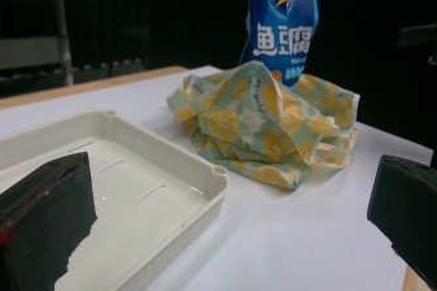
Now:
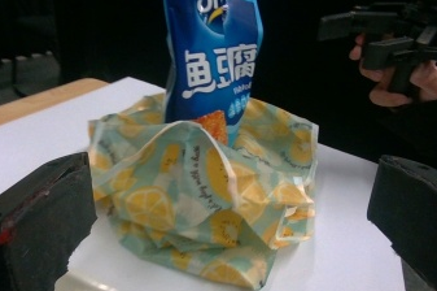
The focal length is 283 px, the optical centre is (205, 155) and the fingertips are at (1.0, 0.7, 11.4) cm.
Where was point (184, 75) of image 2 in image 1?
[255, 39]
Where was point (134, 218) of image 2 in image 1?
[211, 132]
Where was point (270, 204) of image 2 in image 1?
[305, 122]
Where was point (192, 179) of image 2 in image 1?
[253, 99]
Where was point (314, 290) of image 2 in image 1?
[337, 202]
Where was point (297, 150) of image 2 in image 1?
[341, 117]
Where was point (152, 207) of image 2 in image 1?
[225, 119]
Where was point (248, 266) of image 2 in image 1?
[286, 171]
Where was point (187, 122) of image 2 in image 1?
[254, 62]
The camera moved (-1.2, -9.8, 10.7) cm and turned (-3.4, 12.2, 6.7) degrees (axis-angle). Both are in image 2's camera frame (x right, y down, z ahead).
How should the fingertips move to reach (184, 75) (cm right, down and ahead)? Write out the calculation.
Match in image 1: (255, 39)
Lens distortion: small
Without the rotation = (255, 39) rotated by (3.4, -12.2, -6.7) degrees = (180, 18)
Disparity in y = 18 - 75 = -57 px
Pixels from centre = 18 - 155 = -137 px
Depth = (focal length * move down - pixels from centre * move ahead) / disparity = (283 * (-9.8) - (-137) * 10.7) / (-57) = (-2773.4 - (-1465.9)) / (-57) = -1307.5 / (-57) = 22.9 cm
Right of the camera = (x - centre x) * depth / focal length = (184 - 205) * 22.9 / 283 = -1.7 cm
Down from the camera = (y - centre y) * depth / focal length = (75 - 155) * 22.9 / 283 = -6.5 cm
From the fingertips = (right, down, depth) - fingertips = (-1.7, -6.5, 22.9) - (1.0, 0.7, 11.4) = (-2.7, -7.2, 11.5) cm
Would closing now pinch that exact spot? no
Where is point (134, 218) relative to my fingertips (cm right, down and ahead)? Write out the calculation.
Match in image 1: (211, 132)
Lens distortion: small
Without the rotation = (211, 132) rotated by (3.4, -12.2, -6.7) degrees = (146, 117)
Disparity in y = 117 - 218 = -101 px
Pixels from centre = 117 - 155 = -38 px
Depth = (focal length * move down - pixels from centre * move ahead) / disparity = (283 * (-9.8) - (-38) * 10.7) / (-101) = (-2773.4 - (-406.6)) / (-101) = -2366.8 / (-101) = 23.4 cm
Right of the camera = (x - centre x) * depth / focal length = (134 - 205) * 23.4 / 283 = -5.9 cm
Down from the camera = (y - centre y) * depth / focal length = (218 - 155) * 23.4 / 283 = 5.2 cm
From the fingertips = (right, down, depth) - fingertips = (-5.9, 5.2, 23.4) - (1.0, 0.7, 11.4) = (-6.9, 4.5, 12.0) cm
Would closing now pinch that exact spot? no
